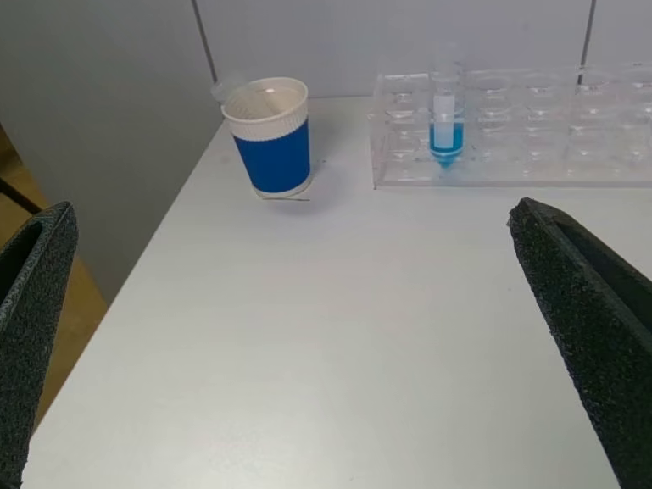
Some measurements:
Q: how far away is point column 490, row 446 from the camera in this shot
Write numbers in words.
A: thirty-three centimetres
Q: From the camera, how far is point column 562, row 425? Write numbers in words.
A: thirty-four centimetres
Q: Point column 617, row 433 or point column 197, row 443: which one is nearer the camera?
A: point column 617, row 433
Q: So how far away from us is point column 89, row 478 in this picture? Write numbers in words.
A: thirty-four centimetres
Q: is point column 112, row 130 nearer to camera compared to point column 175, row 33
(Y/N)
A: N
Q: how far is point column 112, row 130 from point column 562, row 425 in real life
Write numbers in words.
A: seventy-three centimetres
